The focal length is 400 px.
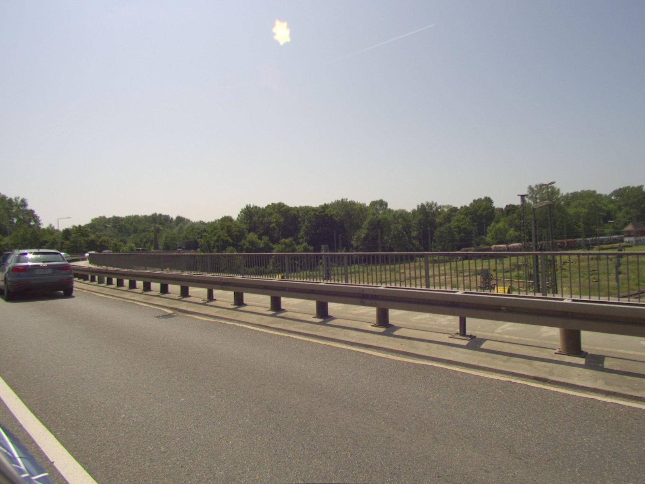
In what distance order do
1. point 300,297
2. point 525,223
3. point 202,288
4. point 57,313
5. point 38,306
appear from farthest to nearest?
point 525,223, point 38,306, point 57,313, point 202,288, point 300,297

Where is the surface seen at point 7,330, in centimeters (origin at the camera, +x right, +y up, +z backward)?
(-624, -170, -802)

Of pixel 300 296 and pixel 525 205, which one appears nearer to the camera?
pixel 300 296

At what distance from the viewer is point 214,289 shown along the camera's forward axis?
9329mm

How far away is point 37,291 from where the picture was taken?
1157 centimetres

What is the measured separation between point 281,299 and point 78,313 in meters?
6.09

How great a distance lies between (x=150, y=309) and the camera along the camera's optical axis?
10.3 meters

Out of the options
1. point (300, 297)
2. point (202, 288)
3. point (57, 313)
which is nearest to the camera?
point (300, 297)

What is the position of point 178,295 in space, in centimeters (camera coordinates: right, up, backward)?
(-448, -161, -1252)

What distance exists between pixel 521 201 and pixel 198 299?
56.8 meters

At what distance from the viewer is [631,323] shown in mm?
4120

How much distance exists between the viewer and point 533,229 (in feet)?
54.8

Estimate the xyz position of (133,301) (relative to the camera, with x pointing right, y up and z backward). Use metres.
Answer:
(-5.56, -1.71, -11.86)

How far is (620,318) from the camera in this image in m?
4.14

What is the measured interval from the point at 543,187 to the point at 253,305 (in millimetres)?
25923

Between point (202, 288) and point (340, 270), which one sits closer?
point (202, 288)

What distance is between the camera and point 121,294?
1376 cm

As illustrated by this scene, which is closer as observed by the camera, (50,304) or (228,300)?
(228,300)

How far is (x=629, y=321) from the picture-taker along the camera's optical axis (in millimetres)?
4100

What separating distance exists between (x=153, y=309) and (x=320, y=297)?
5.43 metres

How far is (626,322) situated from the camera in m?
4.14

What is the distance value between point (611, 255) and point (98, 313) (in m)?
11.1

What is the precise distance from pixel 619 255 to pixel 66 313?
12.1 metres
